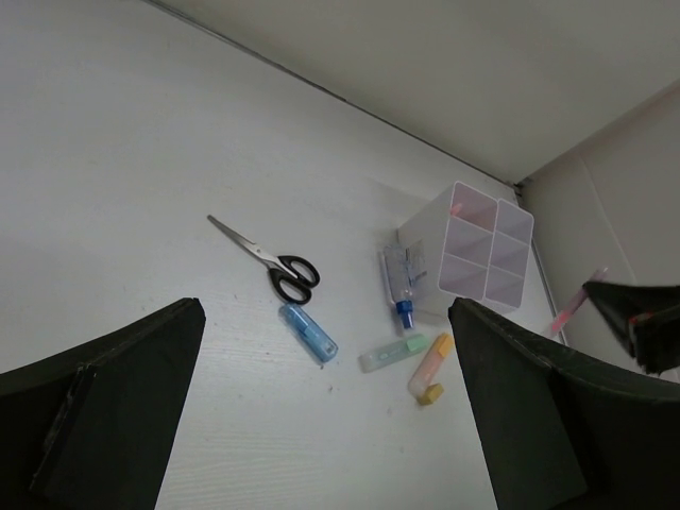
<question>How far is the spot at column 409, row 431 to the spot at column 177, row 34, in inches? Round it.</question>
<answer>25 in.</answer>
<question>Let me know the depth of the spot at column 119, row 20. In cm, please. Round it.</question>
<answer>54 cm.</answer>
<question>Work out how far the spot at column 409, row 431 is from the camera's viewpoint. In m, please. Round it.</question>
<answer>0.52 m.</answer>
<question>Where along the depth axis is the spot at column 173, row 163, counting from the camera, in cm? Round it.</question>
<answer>49 cm.</answer>
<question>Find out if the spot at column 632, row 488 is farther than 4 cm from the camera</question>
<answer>Yes.</answer>
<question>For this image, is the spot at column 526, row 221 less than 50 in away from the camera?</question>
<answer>Yes.</answer>
